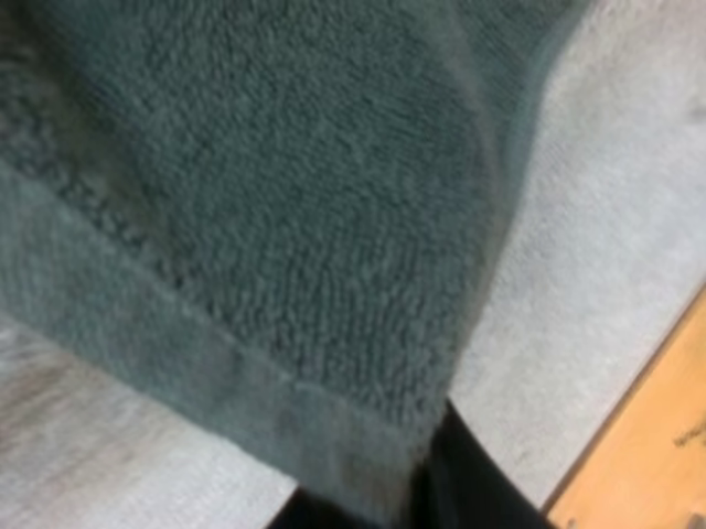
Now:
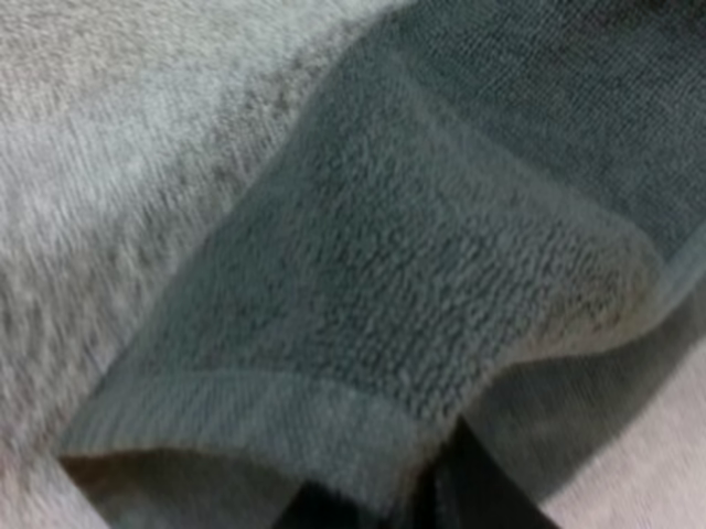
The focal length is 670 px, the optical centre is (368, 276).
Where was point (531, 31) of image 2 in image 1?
out of view
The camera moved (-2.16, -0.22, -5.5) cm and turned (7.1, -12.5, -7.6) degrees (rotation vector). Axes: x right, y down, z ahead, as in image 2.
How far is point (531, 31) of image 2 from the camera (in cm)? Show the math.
In image 1: out of view, so can't triangulate
Depth by eye ≈ 16.6 cm
